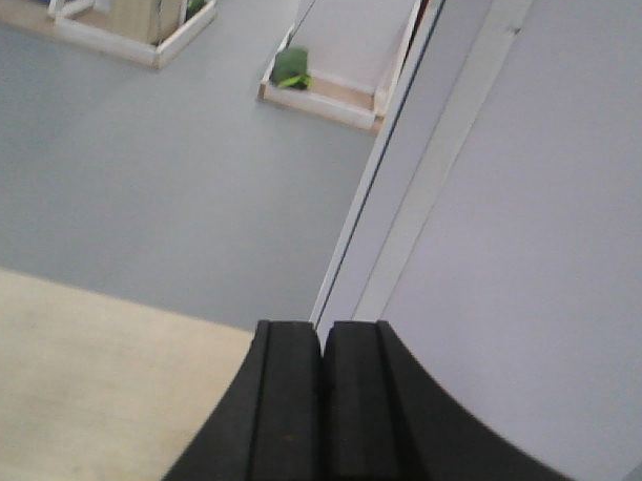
<question>How far into the scene is the spot at pixel (x=18, y=454), counting from the camera (centimeters)? Return JSON.</question>
<answer>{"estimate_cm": 102.5}</answer>
<question>How far does the spot at pixel (x=466, y=105) lie from the point of view of this shot (centimeters)? Return JSON.</question>
<answer>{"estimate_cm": 43.7}</answer>
<question>Camera-to-spot at pixel (x=30, y=101) range (centimeters)? Return JSON.</question>
<answer>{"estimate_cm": 199.9}</answer>
<question>how much deeper in the frame is the spot at pixel (x=450, y=323) than the spot at pixel (x=594, y=141)
Report lengths in centimeters. Return JSON.</question>
<answer>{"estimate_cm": 12.4}</answer>
<question>How far is the spot at pixel (x=354, y=352) from me, looking through this camera (centimeters)? Return JSON.</question>
<answer>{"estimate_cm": 10.0}</answer>
<question>Tell me the distance from the viewpoint to the spot at pixel (x=4, y=235). Report lengths in centimeters. Return JSON.</question>
<answer>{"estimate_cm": 144.4}</answer>
<question>how far is it the spot at pixel (x=450, y=323) to the spot at pixel (x=30, y=101)
Report lengths in centimeters. Return JSON.</question>
<answer>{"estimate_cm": 200.5}</answer>
